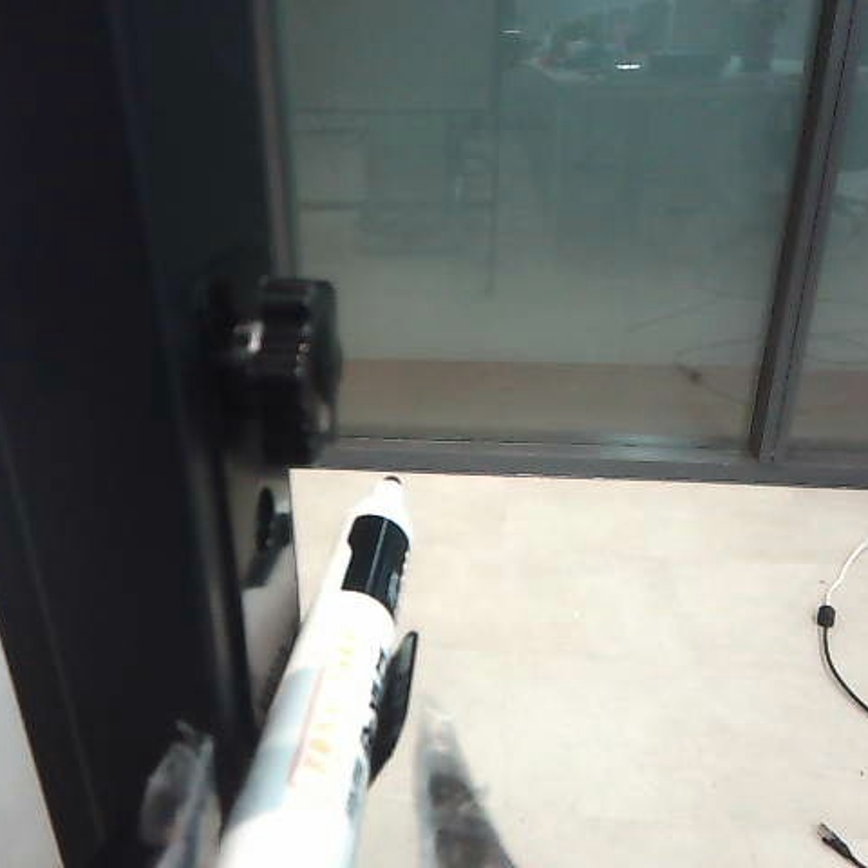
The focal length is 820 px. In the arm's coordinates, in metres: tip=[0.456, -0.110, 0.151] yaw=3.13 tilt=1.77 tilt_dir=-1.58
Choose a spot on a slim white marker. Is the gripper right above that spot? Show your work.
Slim white marker: at (330, 707)
Spot straight below the gripper: (318, 778)
Offset right in the picture ≈ 0.000 m
Offset up in the picture ≈ 0.012 m
Picture right, in the arm's axes = (cos(yaw), sin(yaw)) = (cos(3.13), sin(3.13)) = (-1.000, 0.012)
Picture up, in the arm's axes = (-sin(yaw), cos(yaw)) = (-0.012, -1.000)
Move = offset right × picture right + offset up × picture up = 0.000 × (-1.000, 0.012) + 0.012 × (-0.012, -1.000) = (0.000, -0.012) m
Target = tip + move = (0.456, -0.110) + (0.000, -0.012) = (0.456, -0.122) m
Length of the move = √(0.000² + (-0.012)²) = 0.012 m
Lined up (within 0.02 m)? 0.012 < 0.02, so yes
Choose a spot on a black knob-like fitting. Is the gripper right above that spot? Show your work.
Black knob-like fitting: at (277, 353)
Spot straight below the gripper: (318, 778)
Offset right in the picture ≈ -0.004 m
Offset up in the picture ≈ 0.011 m
Picture right, in the arm's axes = (cos(yaw), sin(yaw)) = (cos(3.13), sin(3.13)) = (-1.000, 0.012)
Picture up, in the arm's axes = (-sin(yaw), cos(yaw)) = (-0.012, -1.000)
Move = offset right × picture right + offset up × picture up = -0.004 × (-1.000, 0.012) + 0.011 × (-0.012, -1.000) = (0.004, -0.011) m
Target = tip + move = (0.456, -0.110) + (0.004, -0.011) = (0.460, -0.121) m
Length of the move = √(0.004² + (-0.011)²) = 0.012 m
Lined up (within 0.02 m)? 0.012 < 0.02, so yes
